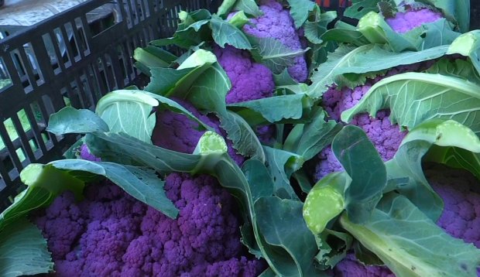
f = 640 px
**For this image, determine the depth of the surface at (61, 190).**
60.1 centimeters

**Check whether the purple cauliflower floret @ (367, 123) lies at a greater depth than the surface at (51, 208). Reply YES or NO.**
YES

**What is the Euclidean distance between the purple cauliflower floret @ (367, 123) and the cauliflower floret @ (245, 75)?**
16.5 centimeters

